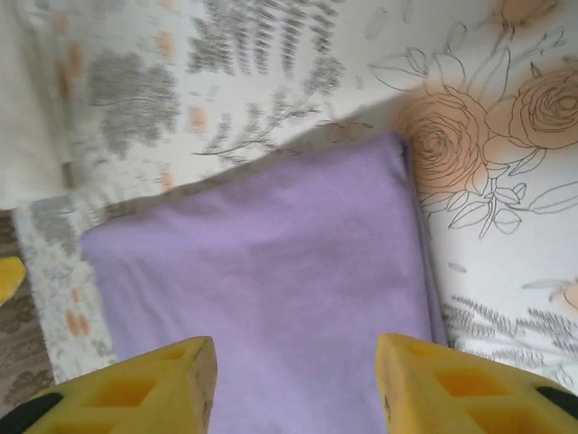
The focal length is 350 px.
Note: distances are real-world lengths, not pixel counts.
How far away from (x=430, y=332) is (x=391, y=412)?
0.236 feet

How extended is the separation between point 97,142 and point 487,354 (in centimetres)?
34.0

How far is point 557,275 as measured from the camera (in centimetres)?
12.9

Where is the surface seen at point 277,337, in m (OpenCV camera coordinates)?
(-0.008, 0.068, 0.198)

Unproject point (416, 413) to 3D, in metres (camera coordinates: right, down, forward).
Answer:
(0.024, 0.038, 0.067)

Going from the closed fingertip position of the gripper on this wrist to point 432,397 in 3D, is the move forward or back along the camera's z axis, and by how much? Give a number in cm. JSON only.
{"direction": "back", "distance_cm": 3.2}

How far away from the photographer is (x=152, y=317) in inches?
11.16

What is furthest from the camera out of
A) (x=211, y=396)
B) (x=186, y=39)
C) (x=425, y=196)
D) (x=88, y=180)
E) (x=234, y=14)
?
(x=88, y=180)

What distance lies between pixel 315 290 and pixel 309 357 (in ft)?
0.123

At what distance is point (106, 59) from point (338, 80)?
223 millimetres

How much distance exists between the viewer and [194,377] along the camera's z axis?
0.076m

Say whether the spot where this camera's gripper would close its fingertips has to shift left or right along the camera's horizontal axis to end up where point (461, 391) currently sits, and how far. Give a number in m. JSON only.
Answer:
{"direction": "right", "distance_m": 0.034}

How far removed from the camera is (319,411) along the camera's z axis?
0.185 m

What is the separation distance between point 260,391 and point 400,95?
18.2 centimetres

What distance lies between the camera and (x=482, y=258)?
143mm

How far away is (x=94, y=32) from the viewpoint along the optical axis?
0.953 feet

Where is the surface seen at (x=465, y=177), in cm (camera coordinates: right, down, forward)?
(7.0, -1.6, 14.1)

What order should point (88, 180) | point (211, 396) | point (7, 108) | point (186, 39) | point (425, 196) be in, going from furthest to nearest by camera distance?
point (7, 108) > point (88, 180) > point (186, 39) > point (425, 196) > point (211, 396)

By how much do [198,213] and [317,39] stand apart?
0.122 meters

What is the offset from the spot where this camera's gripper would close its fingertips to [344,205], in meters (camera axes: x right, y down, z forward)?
(0.022, -0.041, 0.065)

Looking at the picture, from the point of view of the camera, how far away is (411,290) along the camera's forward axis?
0.145 m

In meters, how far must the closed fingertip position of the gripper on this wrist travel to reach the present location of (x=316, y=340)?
0.091

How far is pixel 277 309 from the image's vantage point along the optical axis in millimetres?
195

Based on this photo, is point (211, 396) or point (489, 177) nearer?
point (211, 396)

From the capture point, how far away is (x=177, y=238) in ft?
0.802

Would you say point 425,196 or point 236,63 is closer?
point 425,196
